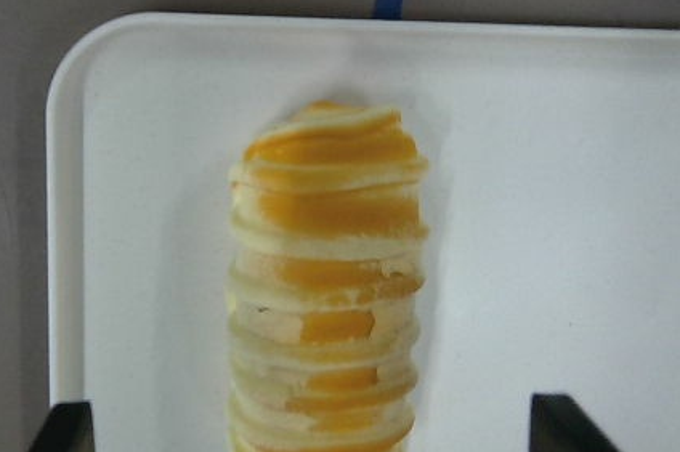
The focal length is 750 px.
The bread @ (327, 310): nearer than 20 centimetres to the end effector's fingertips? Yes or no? Yes
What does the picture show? A ridged, cream-and-orange item that looks like a spiral pastry lies on a white tray, with two dark gripper tips at the bottom edge.
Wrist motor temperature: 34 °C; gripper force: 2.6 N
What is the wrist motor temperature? 34 °C
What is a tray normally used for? Holding or carrying items
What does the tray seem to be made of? Plastic
